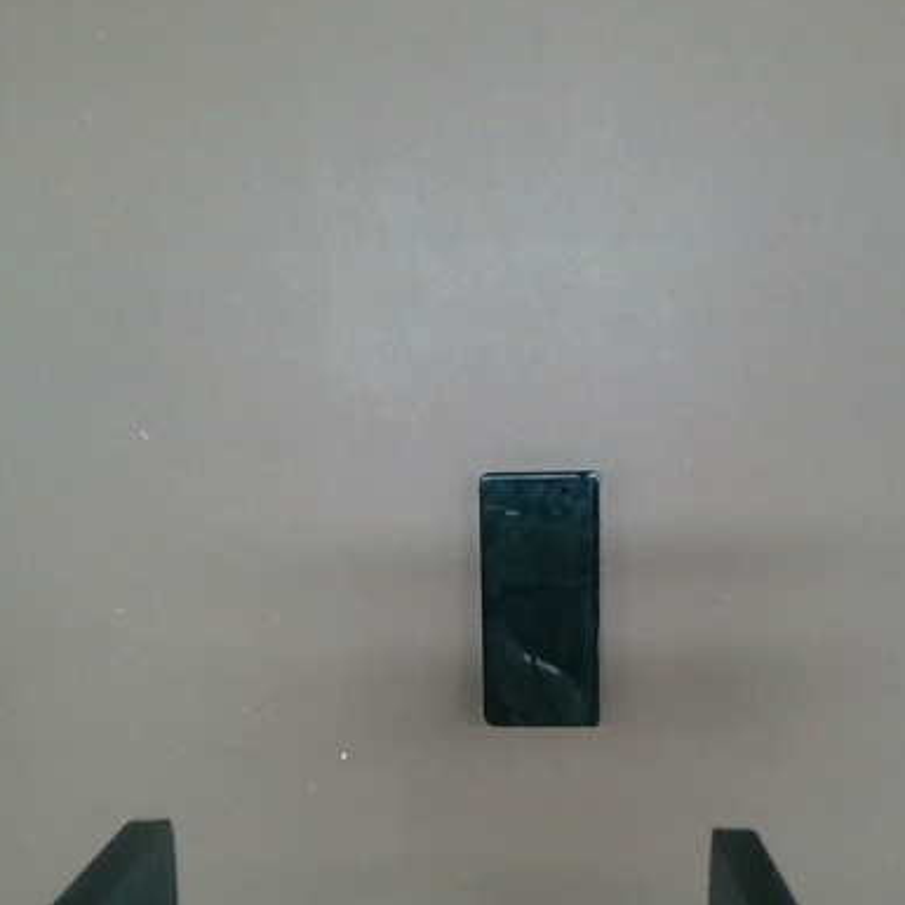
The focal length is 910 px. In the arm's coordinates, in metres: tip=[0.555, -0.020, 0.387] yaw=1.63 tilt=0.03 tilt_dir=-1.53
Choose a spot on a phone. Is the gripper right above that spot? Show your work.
Phone: pixel (539, 515)
Spot straight below the gripper: (509, 544)
Gap right in the image ≈ 0.018 m
Gap up in the image ≈ 0.017 m
Image right, in the arm's axes = (cos(yaw), sin(yaw)) = (cos(1.63), sin(1.63)) = (-0.059, 0.998)
Image up, in the arm's axes = (-sin(yaw), cos(yaw)) = (-0.998, -0.059)
Move = gap right · image right + gap up · image up = 0.018 · (-0.059, 0.998) + 0.017 · (-0.998, -0.059) = (-0.018, 0.017) m
New position = tip + move = (0.555, -0.020) + (-0.018, 0.017) = (0.537, -0.003) m
Distance to move = √((-0.018)² + 0.017²) = 0.025 m
Lined up (within 0.02 m)? 0.025 ≥ 0.02, so no
